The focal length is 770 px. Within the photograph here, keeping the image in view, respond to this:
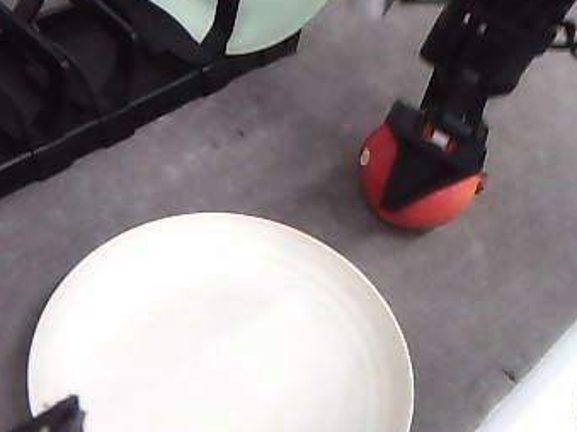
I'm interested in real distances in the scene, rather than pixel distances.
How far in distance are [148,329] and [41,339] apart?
5.9cm

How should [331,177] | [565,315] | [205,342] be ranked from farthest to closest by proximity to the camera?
[331,177] > [565,315] > [205,342]

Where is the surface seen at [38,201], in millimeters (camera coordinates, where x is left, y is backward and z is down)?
(153, -487, -9)

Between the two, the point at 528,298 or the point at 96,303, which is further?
the point at 528,298

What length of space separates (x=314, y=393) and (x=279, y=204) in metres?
0.143

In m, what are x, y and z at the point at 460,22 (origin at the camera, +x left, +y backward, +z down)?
(-0.097, -0.432, -0.109)

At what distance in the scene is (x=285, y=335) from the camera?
1.490 ft

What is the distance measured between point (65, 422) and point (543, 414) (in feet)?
1.322

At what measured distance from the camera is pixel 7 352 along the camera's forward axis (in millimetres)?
420

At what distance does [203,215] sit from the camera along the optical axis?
476 mm

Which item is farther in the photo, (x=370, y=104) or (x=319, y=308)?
(x=370, y=104)

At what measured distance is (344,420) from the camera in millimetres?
422

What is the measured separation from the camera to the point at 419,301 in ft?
1.625

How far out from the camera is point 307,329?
1.508 feet

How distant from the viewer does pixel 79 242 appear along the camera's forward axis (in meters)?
0.474

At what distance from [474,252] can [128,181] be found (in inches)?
9.41

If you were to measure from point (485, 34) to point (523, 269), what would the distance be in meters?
0.181

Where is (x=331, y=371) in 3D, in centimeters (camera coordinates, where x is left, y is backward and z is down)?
(-2.5, -44.4, 9.0)

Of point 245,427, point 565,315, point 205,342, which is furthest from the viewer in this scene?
point 565,315

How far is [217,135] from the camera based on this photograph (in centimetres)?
55.5

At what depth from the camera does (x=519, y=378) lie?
473mm

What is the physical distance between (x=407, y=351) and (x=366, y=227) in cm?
11.4

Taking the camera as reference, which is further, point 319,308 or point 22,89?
point 22,89
